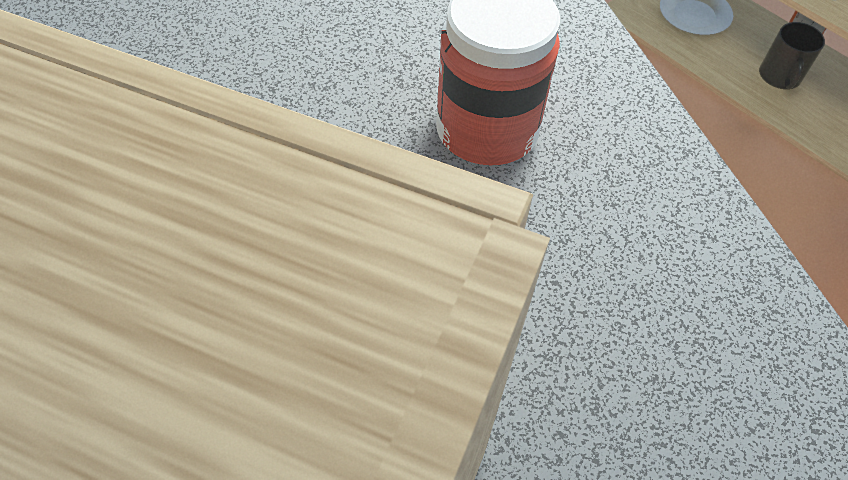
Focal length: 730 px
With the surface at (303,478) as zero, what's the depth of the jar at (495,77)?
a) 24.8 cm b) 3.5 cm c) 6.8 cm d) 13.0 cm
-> a
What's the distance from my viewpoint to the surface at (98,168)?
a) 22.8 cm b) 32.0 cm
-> a
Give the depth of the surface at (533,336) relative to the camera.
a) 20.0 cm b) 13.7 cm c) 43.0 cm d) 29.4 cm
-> c
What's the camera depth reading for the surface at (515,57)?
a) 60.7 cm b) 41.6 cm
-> b
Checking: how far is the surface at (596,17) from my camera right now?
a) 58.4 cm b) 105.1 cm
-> a
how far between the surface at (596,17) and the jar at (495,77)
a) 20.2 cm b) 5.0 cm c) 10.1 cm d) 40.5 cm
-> a
